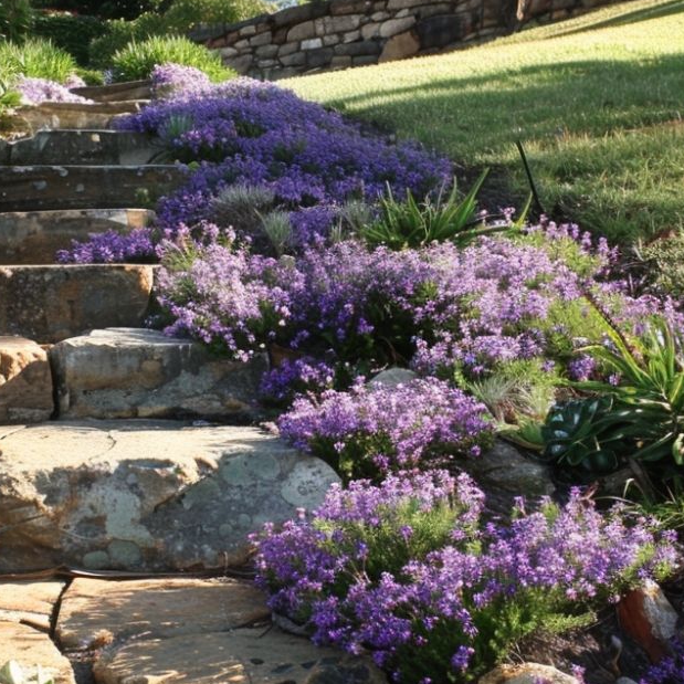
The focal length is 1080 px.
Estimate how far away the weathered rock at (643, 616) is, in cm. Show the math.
Edge pixels: (629, 589), (670, 653)
True size ≈ 17.7 cm
Apparent size = sqrt((670 - 629)^2 + (653 - 589)^2) = 76 px
Distance = focal length * true size / apparent size = 1080 * 17.7 / 76 = 251.5 cm
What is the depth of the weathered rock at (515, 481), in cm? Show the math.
Edge pixels: (494, 440), (531, 505)
True size ≈ 21.5 cm
Apparent size = sqrt((531 - 494)^2 + (505 - 440)^2) = 75 px
Distance = focal length * true size / apparent size = 1080 * 21.5 / 75 = 309.6 cm
